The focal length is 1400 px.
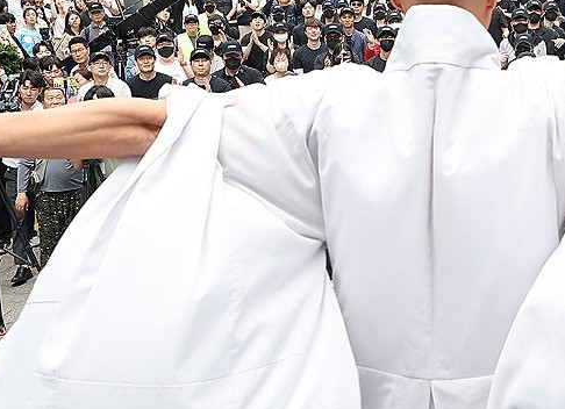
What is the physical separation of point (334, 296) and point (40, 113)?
0.63 m

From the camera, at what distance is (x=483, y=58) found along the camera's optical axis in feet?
8.67

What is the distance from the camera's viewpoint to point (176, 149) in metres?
2.57

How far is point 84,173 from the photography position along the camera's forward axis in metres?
12.2

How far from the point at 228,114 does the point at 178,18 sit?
66.7 ft

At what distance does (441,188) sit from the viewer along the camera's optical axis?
8.30 feet

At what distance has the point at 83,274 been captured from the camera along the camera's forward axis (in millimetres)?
2485

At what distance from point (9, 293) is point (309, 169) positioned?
969cm

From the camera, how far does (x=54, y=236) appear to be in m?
12.2

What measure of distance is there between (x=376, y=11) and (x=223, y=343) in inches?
658

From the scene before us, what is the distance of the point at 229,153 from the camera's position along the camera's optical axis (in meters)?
2.61

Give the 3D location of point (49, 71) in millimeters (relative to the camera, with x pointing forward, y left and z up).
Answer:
(13702, 2224, 1283)

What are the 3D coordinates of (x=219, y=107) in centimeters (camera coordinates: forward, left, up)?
(265, 12, 18)

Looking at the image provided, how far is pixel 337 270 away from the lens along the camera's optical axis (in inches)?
103

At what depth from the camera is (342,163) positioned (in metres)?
2.57

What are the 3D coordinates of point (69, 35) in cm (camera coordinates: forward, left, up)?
(1884, 281, 225)
